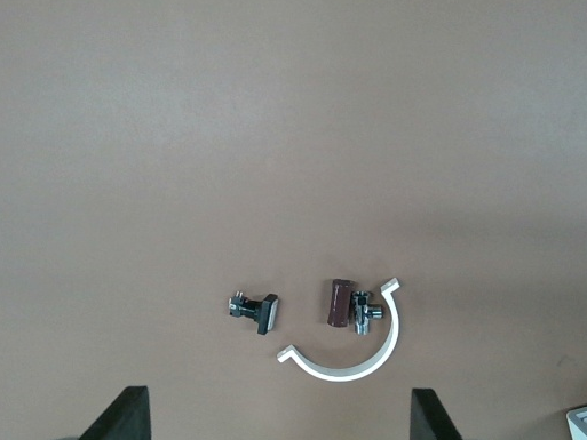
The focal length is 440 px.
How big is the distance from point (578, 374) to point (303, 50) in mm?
589

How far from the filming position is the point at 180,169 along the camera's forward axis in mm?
600

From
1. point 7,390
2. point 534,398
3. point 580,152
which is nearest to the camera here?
point 580,152

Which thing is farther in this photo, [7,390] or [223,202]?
[7,390]

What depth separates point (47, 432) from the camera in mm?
668

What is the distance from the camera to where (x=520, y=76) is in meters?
0.557

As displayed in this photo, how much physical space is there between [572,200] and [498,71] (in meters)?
0.197

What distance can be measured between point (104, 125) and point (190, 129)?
0.114 m

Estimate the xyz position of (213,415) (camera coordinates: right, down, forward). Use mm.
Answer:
(-120, 293, 649)

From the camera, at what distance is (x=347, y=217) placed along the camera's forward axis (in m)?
0.596

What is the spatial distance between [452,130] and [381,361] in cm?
32.3

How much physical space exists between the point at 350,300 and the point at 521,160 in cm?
29.0

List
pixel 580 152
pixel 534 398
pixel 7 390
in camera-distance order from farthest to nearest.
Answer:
pixel 7 390, pixel 534 398, pixel 580 152

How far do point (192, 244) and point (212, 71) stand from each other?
22.8cm

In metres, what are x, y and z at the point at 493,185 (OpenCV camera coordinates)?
(0.264, -0.045, 0.578)

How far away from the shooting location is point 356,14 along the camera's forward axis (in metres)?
0.559

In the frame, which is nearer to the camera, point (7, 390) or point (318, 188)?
point (318, 188)

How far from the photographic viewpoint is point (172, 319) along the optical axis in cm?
63.1

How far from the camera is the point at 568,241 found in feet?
1.912

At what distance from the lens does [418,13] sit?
0.554 meters

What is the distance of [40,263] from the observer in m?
0.630

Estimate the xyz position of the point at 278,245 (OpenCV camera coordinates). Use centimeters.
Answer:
(-2.0, 3.5, 60.7)

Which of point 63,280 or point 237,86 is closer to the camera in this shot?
point 237,86
